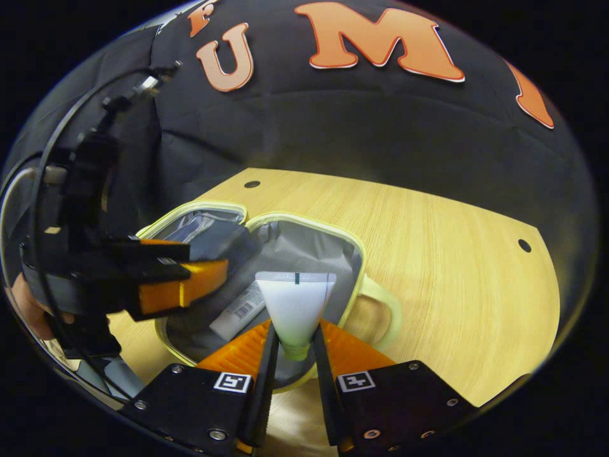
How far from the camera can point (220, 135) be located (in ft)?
2.042

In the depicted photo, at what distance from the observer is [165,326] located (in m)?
0.187

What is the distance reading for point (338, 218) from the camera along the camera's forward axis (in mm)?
446

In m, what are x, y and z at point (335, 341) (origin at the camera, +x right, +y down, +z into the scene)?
(0.020, 0.076, 0.104)

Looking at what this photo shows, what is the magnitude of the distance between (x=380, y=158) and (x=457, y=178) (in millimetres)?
219

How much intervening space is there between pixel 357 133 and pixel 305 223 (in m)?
0.314

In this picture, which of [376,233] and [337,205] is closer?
[376,233]

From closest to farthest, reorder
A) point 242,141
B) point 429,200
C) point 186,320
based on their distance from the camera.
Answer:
point 186,320, point 429,200, point 242,141

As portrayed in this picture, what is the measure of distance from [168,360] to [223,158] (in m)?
0.754

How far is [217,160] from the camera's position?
2.322 feet

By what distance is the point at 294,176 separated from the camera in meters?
0.629

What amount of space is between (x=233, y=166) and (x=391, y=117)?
58.8 cm

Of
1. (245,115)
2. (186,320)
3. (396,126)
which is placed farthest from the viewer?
(245,115)

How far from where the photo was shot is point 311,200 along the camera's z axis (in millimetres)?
507

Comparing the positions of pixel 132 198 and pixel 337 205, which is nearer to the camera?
pixel 337 205

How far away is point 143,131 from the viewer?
20.10 inches

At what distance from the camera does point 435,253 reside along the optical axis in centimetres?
33.2

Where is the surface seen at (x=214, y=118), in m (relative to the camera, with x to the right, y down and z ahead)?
(-0.304, -0.441, 0.564)

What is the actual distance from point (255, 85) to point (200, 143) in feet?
1.242

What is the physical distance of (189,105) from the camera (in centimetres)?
53.8

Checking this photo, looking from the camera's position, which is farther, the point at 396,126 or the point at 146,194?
the point at 146,194

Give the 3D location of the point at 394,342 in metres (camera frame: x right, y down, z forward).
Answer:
(0.126, 0.173, 0.217)

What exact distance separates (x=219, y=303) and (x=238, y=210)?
8.07 inches
